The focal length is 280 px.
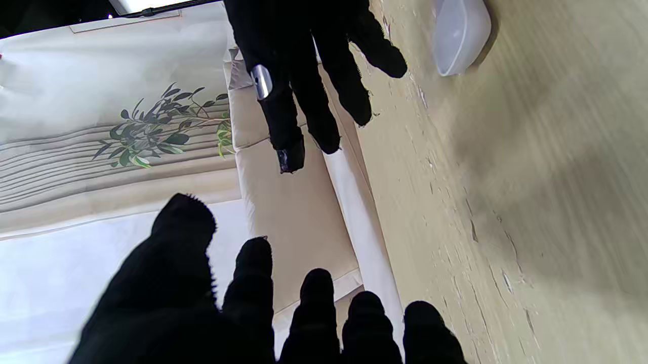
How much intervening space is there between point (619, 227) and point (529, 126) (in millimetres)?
66

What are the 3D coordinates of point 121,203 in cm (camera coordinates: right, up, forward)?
(-42.3, -3.6, 60.7)

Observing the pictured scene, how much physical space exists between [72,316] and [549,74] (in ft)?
2.673

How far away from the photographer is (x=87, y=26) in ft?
3.014

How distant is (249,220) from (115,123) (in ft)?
1.546

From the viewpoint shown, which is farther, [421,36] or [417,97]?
[417,97]

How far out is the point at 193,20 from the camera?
922 mm

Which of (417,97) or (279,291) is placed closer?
(417,97)

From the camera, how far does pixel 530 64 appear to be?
0.482 ft

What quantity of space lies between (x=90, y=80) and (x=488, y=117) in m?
1.046

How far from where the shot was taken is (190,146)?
67.0 centimetres

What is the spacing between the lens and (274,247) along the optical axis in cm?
57.8

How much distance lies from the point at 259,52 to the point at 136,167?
0.612m

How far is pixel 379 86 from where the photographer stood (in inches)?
16.87

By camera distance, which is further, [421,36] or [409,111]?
[409,111]

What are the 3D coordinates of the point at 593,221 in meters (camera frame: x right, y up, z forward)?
(0.130, -0.016, 0.126)

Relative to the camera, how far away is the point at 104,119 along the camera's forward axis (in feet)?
2.422

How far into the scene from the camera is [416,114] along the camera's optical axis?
1.009ft

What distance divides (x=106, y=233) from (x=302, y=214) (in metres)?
0.423

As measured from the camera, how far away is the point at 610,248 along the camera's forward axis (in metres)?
0.120

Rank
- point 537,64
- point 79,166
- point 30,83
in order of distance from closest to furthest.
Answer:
1. point 537,64
2. point 79,166
3. point 30,83

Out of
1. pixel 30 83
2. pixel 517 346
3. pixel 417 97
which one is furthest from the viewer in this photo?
pixel 30 83

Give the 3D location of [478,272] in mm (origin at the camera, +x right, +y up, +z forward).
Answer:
(143, -74, 238)
